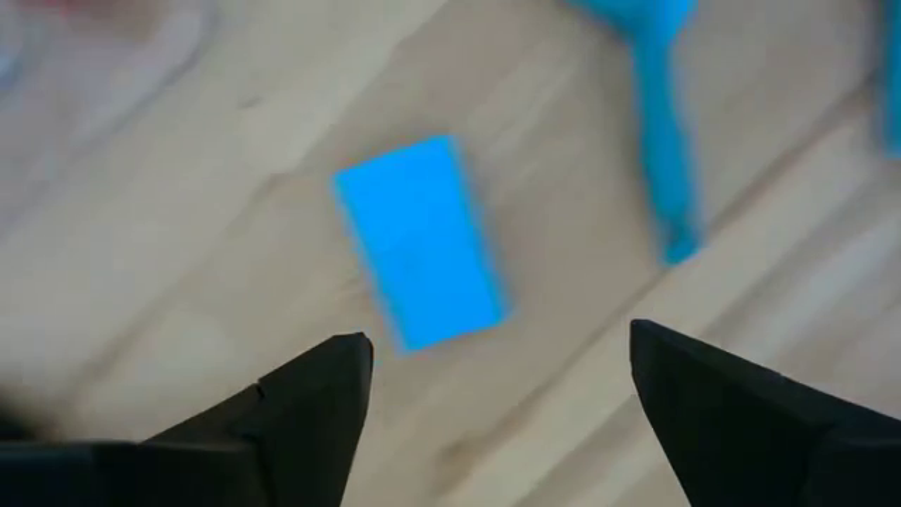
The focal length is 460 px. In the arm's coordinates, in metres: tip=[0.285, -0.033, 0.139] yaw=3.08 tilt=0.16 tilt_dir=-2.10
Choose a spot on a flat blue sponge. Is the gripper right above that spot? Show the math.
Flat blue sponge: pixel (420, 242)
Where the gripper would land: (457, 243)
Gap right in the picture ≈ -0.019 m
Gap up in the picture ≈ 0.001 m
Picture right, in the arm's axes = (cos(yaw), sin(yaw)) = (cos(3.08), sin(3.08)) = (-0.998, 0.062)
Picture up, in the arm's axes = (-sin(yaw), cos(yaw)) = (-0.062, -0.998)
Move = gap right * picture right + gap up * picture up = -0.019 * (-0.998, 0.062) + 0.001 * (-0.062, -0.998) = (0.019, -0.002) m
Goal = tip + move = (0.285, -0.033) + (0.019, -0.002) = (0.304, -0.035) m
Distance to move = sqrt(0.019^2 + (-0.002)^2) = 0.019 m
Lined up (within 0.02 m)? 0.019 < 0.02, so yes
